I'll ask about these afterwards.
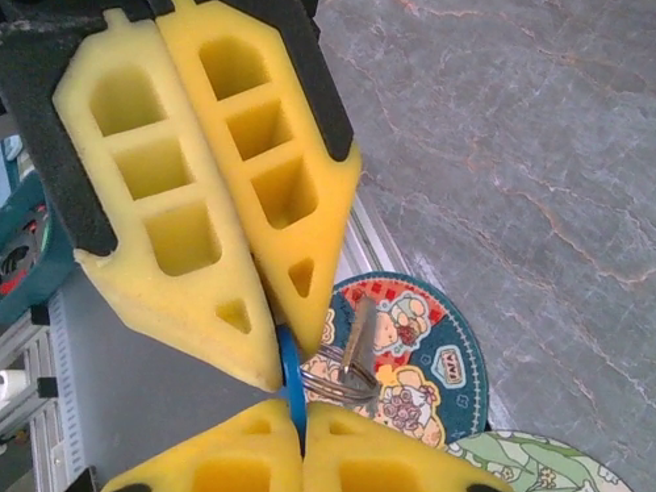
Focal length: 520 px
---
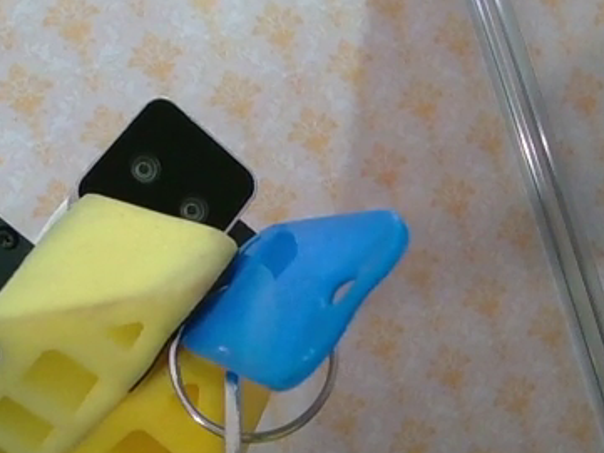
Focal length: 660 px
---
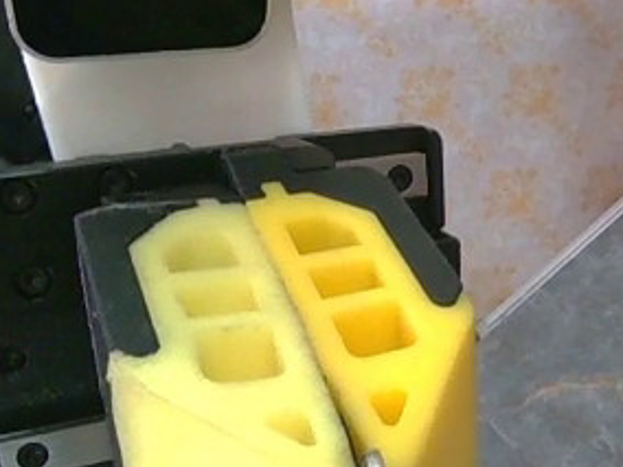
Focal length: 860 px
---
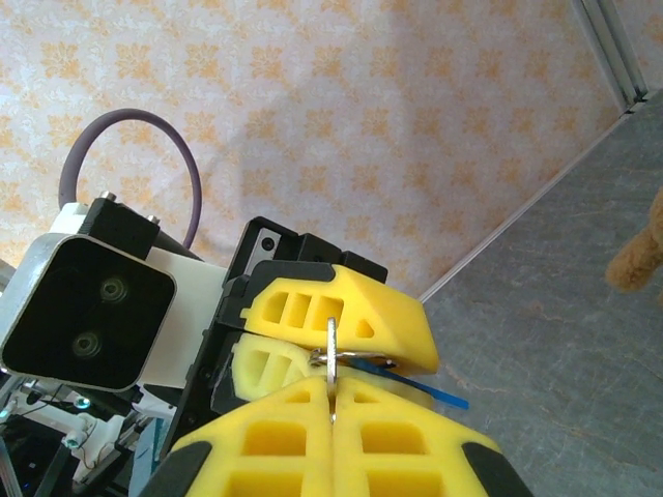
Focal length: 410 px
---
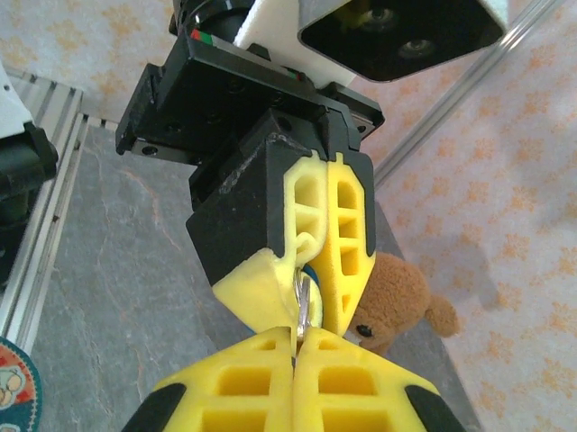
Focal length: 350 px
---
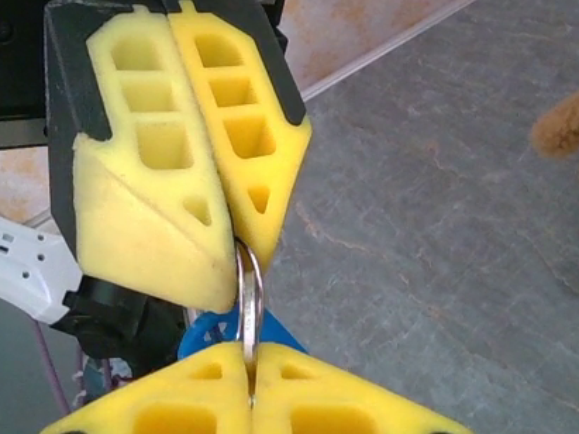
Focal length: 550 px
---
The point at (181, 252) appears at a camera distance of 10.0 centimetres.
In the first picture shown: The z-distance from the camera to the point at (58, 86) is 7.5 centimetres.
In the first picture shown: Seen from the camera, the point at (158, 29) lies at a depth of 8.1 centimetres.
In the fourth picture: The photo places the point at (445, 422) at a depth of 7.0 centimetres.
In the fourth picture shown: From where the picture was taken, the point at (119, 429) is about 120.7 centimetres away.
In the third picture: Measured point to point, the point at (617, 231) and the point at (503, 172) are 11.9 centimetres apart.
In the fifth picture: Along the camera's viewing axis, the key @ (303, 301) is 10.5 centimetres out.
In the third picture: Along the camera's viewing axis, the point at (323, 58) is 68.3 centimetres out.
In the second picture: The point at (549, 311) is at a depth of 81.7 centimetres.
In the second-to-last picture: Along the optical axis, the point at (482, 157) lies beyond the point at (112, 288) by 29.4 centimetres.
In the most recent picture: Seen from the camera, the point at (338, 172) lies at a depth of 60.9 centimetres.
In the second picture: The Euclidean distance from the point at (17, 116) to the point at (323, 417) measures 45.4 centimetres.
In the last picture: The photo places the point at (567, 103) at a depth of 37.1 centimetres.
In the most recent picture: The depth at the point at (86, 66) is 10.4 centimetres.
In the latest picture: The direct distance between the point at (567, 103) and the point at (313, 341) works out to 28.6 centimetres.
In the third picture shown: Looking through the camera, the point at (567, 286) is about 66.8 centimetres away.
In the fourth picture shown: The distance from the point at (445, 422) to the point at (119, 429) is 141.8 centimetres.
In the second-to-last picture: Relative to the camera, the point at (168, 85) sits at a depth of 10.8 centimetres.
